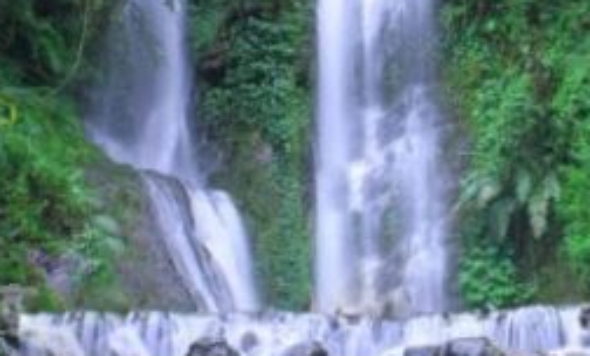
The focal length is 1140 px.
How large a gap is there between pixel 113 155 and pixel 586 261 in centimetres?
706

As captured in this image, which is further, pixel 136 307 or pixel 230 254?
pixel 230 254

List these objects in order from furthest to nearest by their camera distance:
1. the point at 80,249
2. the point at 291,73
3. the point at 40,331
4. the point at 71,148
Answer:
the point at 291,73 > the point at 71,148 > the point at 80,249 > the point at 40,331

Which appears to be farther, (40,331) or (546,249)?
(546,249)

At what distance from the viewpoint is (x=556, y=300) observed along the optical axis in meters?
14.6

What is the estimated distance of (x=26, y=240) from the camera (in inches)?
474

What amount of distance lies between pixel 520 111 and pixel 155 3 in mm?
6319

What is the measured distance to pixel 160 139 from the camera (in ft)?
57.7

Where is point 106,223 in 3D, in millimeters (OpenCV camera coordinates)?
(-2008, 479, 12578)

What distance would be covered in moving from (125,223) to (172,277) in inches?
32.8

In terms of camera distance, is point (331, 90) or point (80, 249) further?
point (331, 90)

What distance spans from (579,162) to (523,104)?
1.20 meters

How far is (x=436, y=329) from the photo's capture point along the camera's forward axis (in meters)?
11.5

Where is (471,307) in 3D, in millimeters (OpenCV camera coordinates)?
(2389, 1755, 15379)

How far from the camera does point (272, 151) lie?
17.7 meters

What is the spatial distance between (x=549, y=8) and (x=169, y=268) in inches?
283

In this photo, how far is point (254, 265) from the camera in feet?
53.2

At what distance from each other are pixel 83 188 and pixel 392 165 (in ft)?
18.7

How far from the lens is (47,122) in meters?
14.6

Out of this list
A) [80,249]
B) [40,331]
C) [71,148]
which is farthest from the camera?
[71,148]

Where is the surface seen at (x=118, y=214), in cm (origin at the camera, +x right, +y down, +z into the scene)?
(-204, 41, 1359)

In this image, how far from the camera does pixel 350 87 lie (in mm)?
18153

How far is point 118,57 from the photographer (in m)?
17.5
